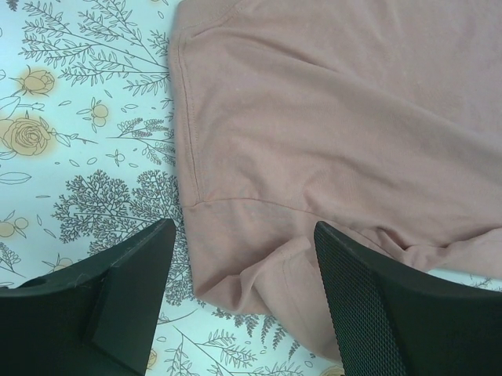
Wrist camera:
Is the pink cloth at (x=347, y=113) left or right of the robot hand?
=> Right
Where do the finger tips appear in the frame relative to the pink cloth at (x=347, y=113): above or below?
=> Below
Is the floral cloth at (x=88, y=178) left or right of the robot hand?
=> Left
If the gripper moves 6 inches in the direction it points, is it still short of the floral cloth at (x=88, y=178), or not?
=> No
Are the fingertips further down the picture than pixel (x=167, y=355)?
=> No
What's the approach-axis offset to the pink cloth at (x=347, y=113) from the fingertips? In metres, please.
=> 0.147 metres
